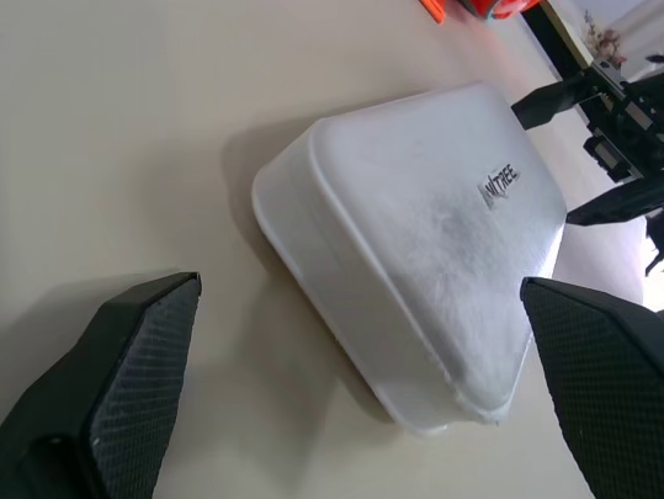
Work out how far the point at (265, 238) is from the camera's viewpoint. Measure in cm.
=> Approximately 12.7 cm
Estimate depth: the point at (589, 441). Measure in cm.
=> Approximately 7.7 cm
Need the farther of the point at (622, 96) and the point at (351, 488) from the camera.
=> The point at (622, 96)
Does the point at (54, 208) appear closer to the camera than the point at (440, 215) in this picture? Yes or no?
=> Yes
